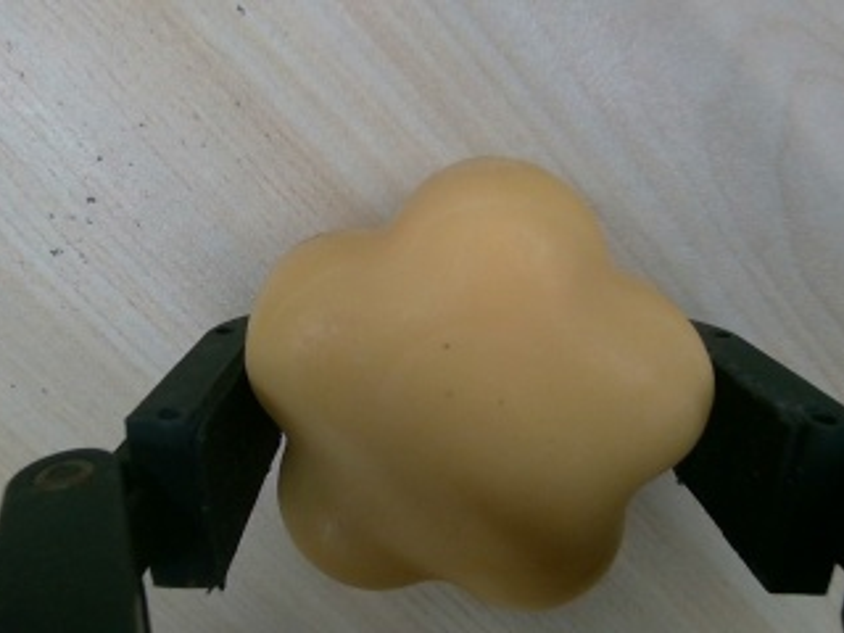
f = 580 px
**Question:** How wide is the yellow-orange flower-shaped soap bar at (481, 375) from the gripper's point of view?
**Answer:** It measures about 5.6 cm.

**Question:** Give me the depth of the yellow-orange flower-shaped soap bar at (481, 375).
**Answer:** I'd say 6.7 cm.

